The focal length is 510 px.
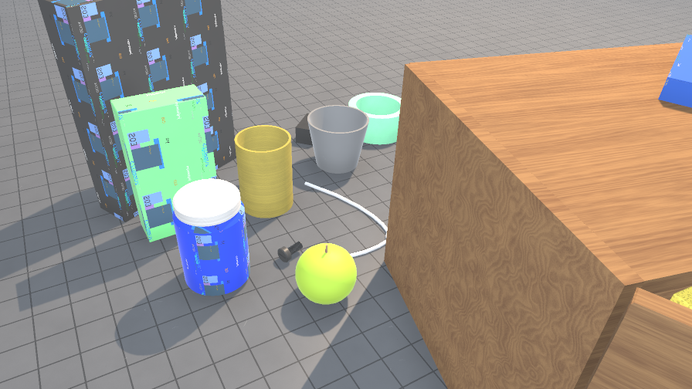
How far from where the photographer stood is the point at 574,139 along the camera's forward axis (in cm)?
37.0

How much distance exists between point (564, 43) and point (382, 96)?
68.2 cm

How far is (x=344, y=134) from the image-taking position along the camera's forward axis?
2.375ft

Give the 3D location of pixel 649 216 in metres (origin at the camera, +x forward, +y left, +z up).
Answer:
(0.297, -0.176, -0.013)

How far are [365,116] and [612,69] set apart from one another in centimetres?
36.0

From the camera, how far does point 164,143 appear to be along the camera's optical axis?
0.577m

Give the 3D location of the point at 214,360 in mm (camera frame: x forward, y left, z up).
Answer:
(498, 128, -161)

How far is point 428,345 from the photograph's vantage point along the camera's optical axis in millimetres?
516

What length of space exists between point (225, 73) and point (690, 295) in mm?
622

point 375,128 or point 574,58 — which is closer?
point 574,58

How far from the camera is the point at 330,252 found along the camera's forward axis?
1.768ft

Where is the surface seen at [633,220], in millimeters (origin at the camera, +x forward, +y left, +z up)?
(293, -165, -15)

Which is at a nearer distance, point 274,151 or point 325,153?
point 274,151

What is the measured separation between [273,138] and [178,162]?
0.139 metres

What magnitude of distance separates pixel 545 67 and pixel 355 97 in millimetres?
441

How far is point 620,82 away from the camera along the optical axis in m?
0.462

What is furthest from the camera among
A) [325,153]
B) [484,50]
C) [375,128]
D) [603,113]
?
[484,50]

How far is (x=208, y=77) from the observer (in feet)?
2.275

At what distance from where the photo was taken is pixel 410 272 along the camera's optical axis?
1.763 feet

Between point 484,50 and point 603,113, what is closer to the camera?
point 603,113

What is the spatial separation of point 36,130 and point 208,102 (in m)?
0.353

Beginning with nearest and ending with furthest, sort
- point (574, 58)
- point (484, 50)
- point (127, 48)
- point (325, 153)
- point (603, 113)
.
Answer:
point (603, 113), point (574, 58), point (127, 48), point (325, 153), point (484, 50)

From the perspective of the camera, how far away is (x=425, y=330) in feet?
1.695
